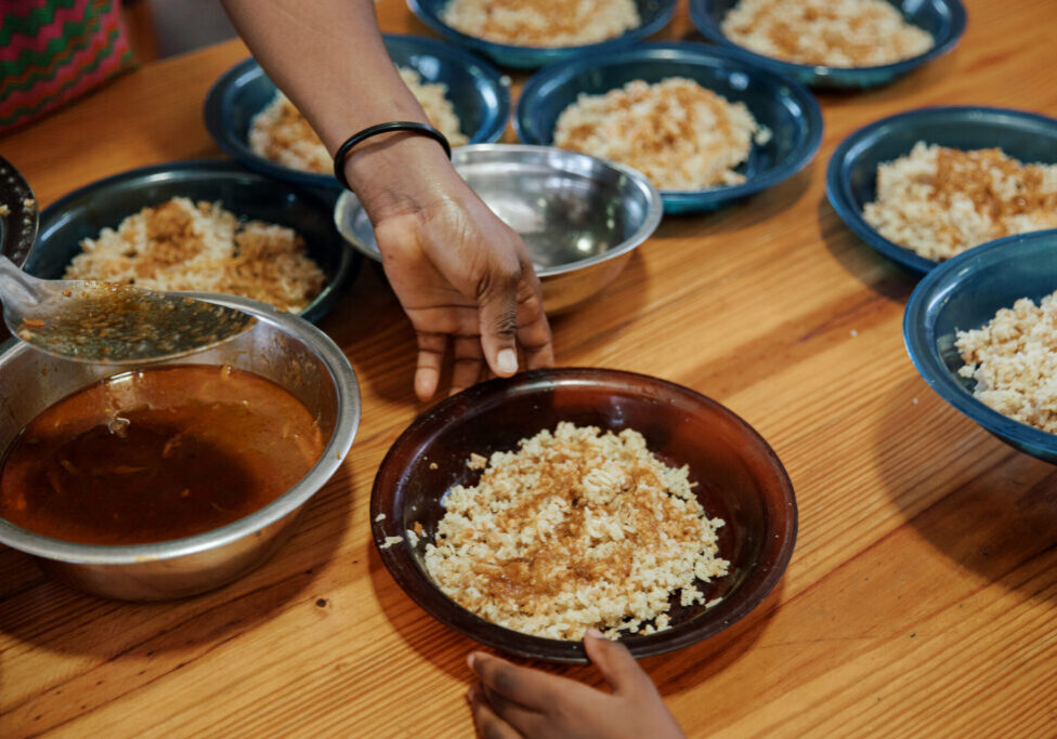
In the actual world, the stainless steel bowl at column 548, row 212 is how far from the blue enamel dish at column 195, row 186? Roughly 24.0 centimeters in a straight line.
Estimate the distance between the camera and the brown ceramic bowl at column 614, row 408. It's about 80.1 centimeters away.
Please, the length of the brown ceramic bowl at column 614, row 408? It comes to about 22.4 centimeters.
What's the span of the bangle at column 377, row 131 along its longest direction? around 6.2 centimeters
What is the maximum extent of the plate of rice at column 582, row 514? About 22.2 centimeters, I think.
What's the real length of the stainless steel bowl at column 548, row 212, longest dimension? Approximately 21.1 centimeters.
